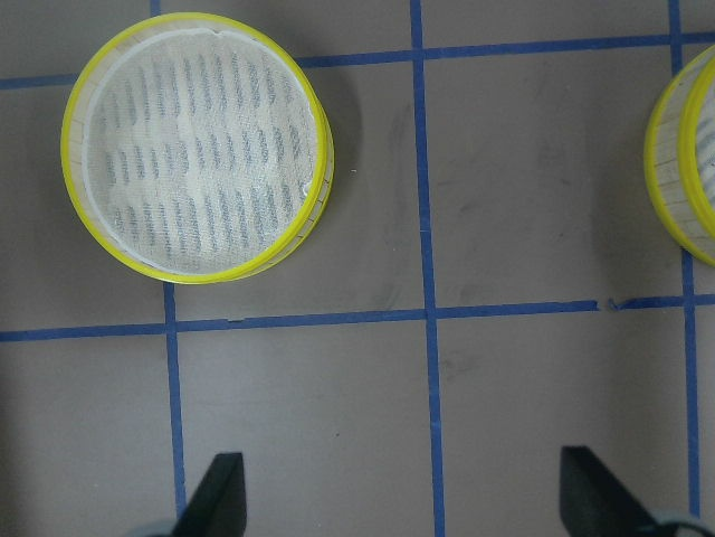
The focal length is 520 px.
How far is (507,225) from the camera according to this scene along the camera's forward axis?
47.7 cm

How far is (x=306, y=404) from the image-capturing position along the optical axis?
48.6cm

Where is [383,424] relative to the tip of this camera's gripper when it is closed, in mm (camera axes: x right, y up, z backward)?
(7, -90, -325)

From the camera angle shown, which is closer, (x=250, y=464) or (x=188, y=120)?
(x=188, y=120)

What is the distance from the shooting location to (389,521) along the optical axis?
0.487 metres

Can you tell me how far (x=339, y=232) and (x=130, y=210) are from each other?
18.5cm

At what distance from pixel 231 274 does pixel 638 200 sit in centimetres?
37.1

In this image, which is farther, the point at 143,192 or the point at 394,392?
the point at 394,392

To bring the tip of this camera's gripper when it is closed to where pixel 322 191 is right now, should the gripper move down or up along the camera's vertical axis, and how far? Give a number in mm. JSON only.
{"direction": "up", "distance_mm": 122}

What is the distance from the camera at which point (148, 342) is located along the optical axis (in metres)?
0.487

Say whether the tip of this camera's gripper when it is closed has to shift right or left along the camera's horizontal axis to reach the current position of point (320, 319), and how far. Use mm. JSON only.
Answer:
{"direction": "left", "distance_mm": 52}

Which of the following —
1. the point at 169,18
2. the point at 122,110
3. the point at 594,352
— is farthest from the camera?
the point at 594,352

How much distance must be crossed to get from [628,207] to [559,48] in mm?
159

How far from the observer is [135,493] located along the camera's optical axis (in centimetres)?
49.2

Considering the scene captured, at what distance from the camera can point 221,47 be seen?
444 mm

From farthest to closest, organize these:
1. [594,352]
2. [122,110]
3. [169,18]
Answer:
[594,352] → [122,110] → [169,18]

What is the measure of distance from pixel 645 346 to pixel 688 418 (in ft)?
0.262

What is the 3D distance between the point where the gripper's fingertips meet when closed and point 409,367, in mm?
327

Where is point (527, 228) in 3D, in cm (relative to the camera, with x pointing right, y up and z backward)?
(15.1, 3.3, -47.7)

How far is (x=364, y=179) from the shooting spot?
478mm

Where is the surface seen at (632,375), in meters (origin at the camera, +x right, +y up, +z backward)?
(0.249, -0.102, -0.478)

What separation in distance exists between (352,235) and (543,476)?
0.287m

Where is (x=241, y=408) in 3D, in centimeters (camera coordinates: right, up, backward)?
(-11.6, -13.6, -48.7)

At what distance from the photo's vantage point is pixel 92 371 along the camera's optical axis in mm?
489

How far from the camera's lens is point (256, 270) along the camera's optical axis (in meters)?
0.436

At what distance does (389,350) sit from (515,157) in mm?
213

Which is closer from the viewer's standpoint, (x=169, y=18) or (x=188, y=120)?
(x=169, y=18)
